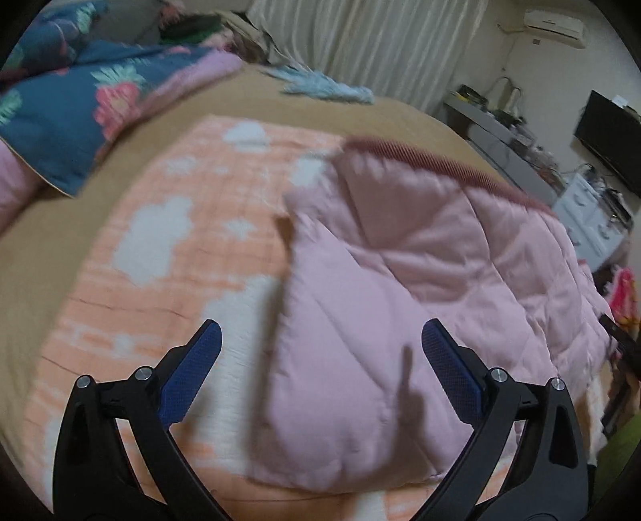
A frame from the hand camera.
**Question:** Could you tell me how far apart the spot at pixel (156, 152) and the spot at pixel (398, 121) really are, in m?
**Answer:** Roughly 0.917 meters.

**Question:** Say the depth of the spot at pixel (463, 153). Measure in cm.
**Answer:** Roughly 91.3 centimeters.

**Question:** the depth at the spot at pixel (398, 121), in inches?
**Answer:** Roughly 35.3 inches.

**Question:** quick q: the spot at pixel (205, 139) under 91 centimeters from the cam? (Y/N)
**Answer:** Y.

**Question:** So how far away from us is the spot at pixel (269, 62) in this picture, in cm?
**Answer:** Roughly 181.6 centimeters.

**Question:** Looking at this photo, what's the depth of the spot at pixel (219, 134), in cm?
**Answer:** Roughly 42.3 centimeters.

